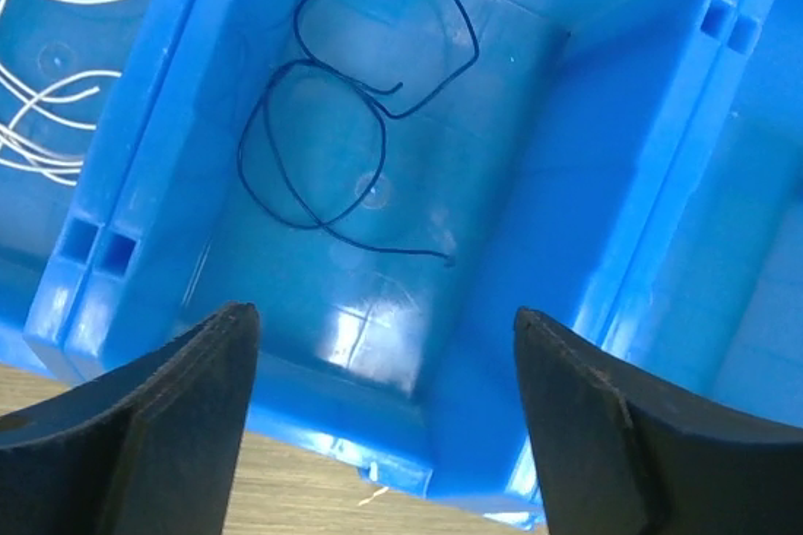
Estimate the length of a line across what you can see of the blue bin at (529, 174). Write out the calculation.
True span ~ 14.9 cm
Opposite edges: (178, 45), (641, 232)
Span in the image = sqrt((641 - 178)**2 + (232 - 45)**2) = 499 px
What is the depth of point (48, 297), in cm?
15.9
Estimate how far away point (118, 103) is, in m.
0.156
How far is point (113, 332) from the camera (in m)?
0.168
